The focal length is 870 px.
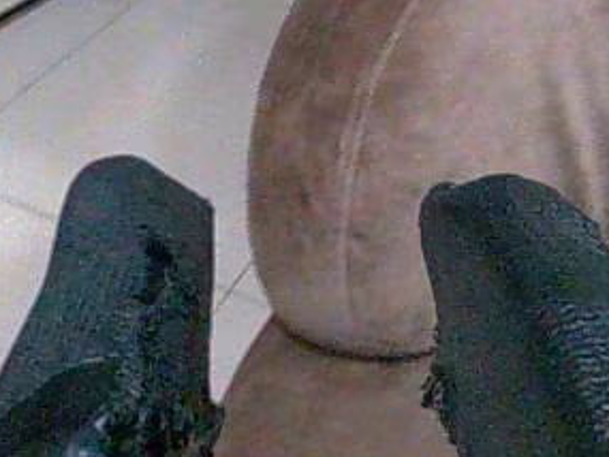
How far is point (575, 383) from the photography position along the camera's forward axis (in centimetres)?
6.6

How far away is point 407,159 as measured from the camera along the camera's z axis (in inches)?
20.07

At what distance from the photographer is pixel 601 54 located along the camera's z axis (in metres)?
0.546

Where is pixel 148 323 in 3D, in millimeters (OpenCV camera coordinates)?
(-12, 7, 69)

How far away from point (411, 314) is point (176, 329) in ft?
1.661

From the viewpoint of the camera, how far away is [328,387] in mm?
599

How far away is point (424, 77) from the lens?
501mm

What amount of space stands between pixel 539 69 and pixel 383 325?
18.9 centimetres

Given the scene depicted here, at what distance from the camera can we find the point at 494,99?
524mm

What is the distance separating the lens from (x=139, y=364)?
2.53 inches

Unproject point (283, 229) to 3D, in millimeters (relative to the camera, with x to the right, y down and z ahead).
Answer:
(-14, 0, 541)

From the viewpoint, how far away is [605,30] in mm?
540

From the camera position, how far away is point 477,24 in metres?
0.507

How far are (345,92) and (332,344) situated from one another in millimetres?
183

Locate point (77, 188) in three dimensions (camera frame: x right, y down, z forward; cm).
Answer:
(-2.6, -0.4, 9.6)

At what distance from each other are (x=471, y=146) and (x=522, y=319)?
0.465 metres

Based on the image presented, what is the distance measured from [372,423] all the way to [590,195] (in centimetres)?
21.1
